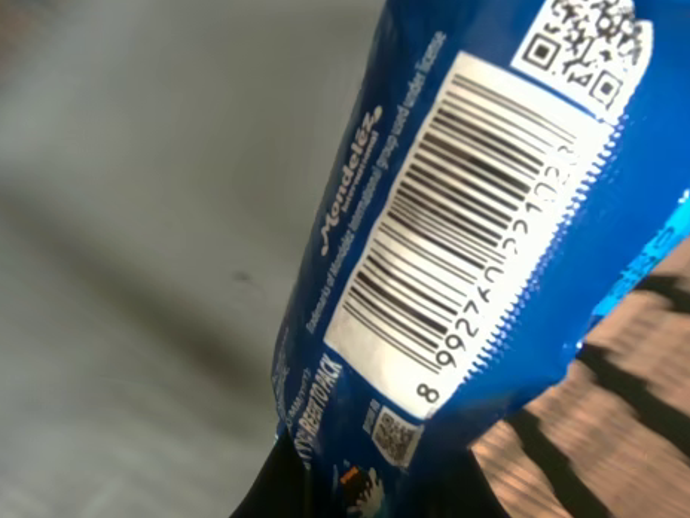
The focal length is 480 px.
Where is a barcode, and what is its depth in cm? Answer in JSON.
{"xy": [501, 151], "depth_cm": 5.1}
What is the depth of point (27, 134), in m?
0.20
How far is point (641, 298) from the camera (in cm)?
25.3
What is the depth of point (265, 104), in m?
0.20
